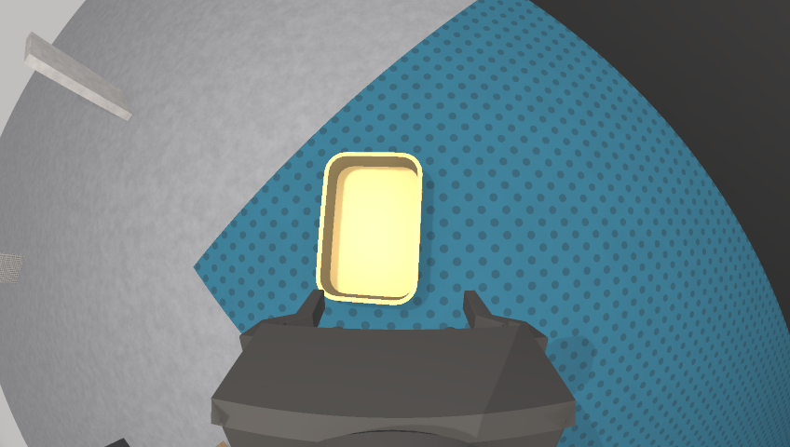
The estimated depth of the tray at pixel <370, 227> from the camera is 16 in.
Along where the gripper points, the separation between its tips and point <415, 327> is 8 in.
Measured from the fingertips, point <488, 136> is 13 in away.
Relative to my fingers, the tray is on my left.
